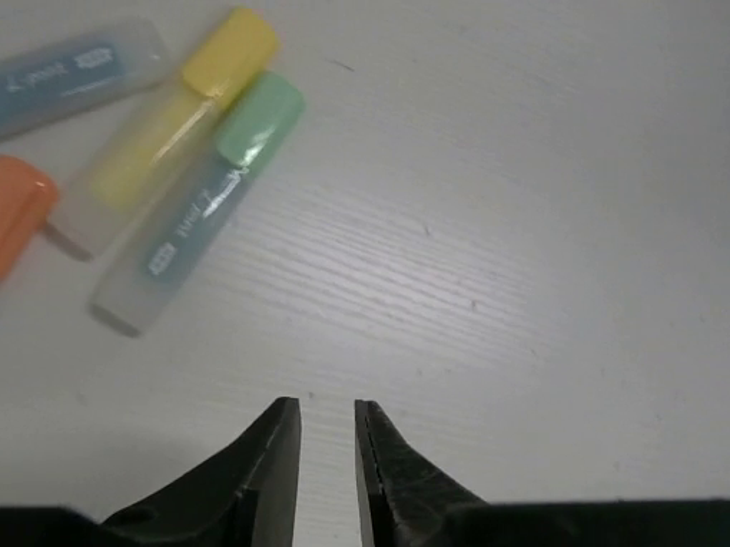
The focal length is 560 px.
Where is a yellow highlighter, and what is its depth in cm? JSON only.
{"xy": [153, 148], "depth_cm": 21.2}
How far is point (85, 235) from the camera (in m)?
0.206
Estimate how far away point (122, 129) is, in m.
0.216
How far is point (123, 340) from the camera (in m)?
0.216
